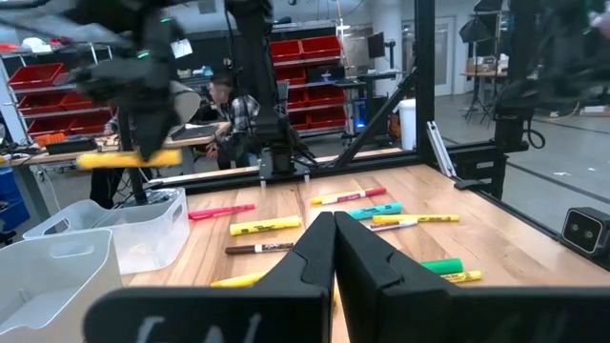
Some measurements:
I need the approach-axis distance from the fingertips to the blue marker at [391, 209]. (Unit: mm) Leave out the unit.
388
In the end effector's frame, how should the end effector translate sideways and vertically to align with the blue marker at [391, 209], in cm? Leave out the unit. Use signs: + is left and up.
(-13.4, -18.4)
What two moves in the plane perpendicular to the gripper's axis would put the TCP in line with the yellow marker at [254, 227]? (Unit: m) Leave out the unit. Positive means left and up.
(+0.101, -0.209)
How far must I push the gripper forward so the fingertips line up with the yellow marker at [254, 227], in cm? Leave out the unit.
36.7
